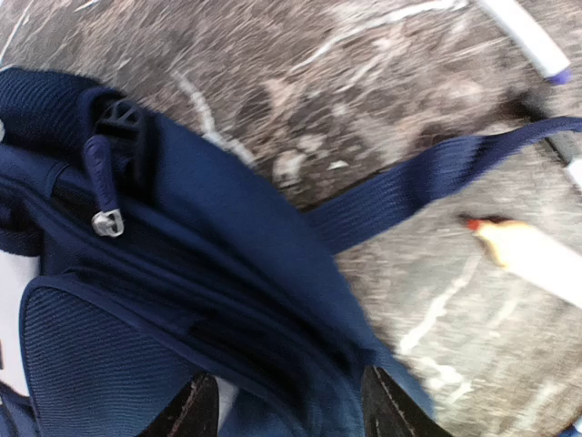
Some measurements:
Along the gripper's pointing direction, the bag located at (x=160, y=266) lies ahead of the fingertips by 3.4 cm.
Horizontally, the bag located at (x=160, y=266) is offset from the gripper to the left.
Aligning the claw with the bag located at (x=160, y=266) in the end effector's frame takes 5.0 cm left and 2.4 cm up.
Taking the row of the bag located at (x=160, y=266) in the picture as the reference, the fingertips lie below it.
